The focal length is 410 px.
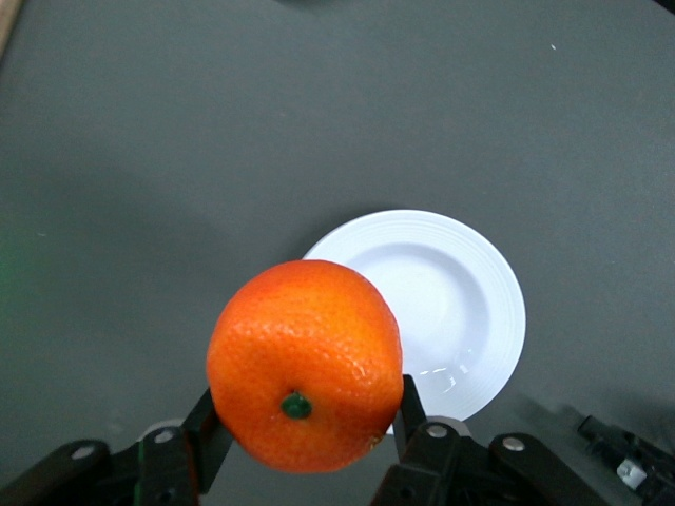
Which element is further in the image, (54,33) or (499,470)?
(54,33)

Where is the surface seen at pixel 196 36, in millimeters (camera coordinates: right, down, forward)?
(-129, -198, 362)

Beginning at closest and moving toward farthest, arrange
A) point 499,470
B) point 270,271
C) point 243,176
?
point 499,470 → point 270,271 → point 243,176

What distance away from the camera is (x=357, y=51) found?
35.4 centimetres

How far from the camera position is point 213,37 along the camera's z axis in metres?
0.361

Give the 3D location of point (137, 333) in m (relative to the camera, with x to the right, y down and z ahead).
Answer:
(-0.215, 0.081, 0.430)

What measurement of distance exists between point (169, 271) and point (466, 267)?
0.289 metres

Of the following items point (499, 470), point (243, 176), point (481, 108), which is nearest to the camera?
point (499, 470)

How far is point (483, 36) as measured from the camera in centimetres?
34.3

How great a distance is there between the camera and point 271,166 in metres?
0.381

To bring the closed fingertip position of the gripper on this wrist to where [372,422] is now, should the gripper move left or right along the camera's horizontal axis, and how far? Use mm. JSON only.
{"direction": "right", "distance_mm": 20}

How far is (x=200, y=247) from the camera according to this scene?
40.4 centimetres

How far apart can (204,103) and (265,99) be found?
0.058 meters

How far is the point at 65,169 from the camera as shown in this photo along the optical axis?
39.8 cm

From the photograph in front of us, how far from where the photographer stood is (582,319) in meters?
0.387

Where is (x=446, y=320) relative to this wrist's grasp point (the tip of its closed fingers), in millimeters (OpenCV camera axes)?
(111, -2, 226)

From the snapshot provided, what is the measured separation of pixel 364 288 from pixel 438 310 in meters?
0.268

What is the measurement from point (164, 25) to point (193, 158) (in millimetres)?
118

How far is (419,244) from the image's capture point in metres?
0.355

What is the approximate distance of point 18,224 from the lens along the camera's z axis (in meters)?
0.414

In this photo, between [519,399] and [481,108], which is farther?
[519,399]

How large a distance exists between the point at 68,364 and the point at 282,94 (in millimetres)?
370

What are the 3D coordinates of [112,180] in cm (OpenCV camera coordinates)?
(-22.3, -7.5, 39.7)

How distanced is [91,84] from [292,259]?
24.9 centimetres

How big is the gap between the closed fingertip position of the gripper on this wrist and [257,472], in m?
0.351

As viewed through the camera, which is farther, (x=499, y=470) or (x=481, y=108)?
(x=481, y=108)

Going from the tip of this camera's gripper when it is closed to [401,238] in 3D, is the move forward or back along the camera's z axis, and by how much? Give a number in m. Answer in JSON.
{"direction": "forward", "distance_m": 0.188}
